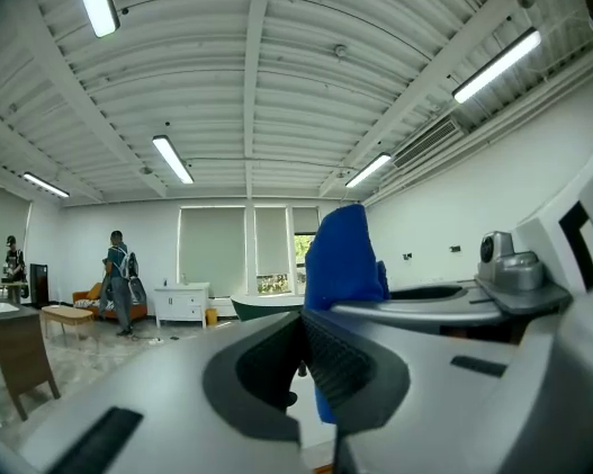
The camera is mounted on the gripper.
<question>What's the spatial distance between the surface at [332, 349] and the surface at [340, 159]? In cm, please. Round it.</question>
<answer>325 cm</answer>
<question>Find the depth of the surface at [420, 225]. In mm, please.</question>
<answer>3045 mm</answer>
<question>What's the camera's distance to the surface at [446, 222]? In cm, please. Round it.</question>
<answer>249 cm</answer>
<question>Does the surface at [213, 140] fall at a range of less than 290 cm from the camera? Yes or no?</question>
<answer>Yes</answer>
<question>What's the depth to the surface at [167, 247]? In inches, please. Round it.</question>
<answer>121 in</answer>
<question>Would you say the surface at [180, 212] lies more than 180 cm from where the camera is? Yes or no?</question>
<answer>Yes</answer>
